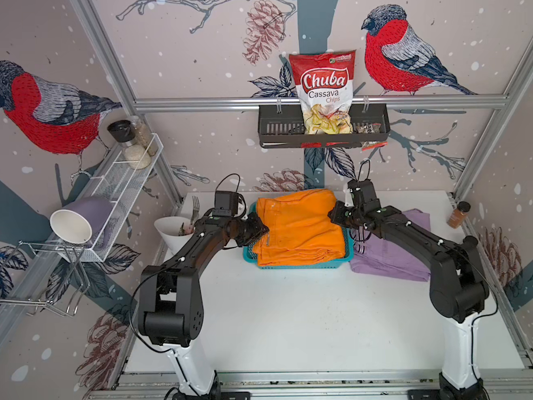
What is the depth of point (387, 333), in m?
0.869
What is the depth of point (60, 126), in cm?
70.9
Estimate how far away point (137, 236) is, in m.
1.015
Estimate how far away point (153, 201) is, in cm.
112.9
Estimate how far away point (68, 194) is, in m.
0.732
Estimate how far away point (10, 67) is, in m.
0.587
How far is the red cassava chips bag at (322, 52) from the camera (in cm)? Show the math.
Physical size ≈ 18.4 cm
Endpoints: (288, 54), (355, 50)
Size in pixels = √((355 − 288)² + (54 − 50)²) = 67 px
Focal length ≈ 290 px
Distance from the camera = focal length × physical size ÷ size in pixels = 290 × 18.4 ÷ 67 = 79.6 cm
